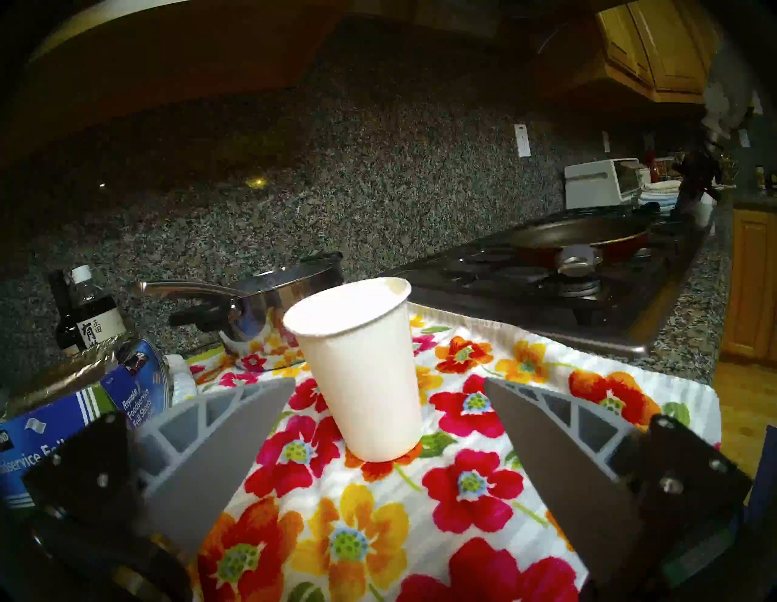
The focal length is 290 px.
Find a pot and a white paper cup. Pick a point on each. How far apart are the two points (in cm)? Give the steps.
Pot: pixel (246, 312), depth ≈ 33.3 cm
White paper cup: pixel (352, 329), depth ≈ 14.8 cm
Difference across the image ≈ 14.6 cm
Depth difference = 33.3 - 14.8 = 18.5 cm
Total distance = √(difference across the image² + depth difference²) = √(14.6² + 18.5²) = 23.6 cm
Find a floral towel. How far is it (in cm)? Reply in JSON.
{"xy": [449, 521], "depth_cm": 13.9}
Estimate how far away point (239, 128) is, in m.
0.521
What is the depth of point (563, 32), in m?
0.793
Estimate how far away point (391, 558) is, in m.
0.126
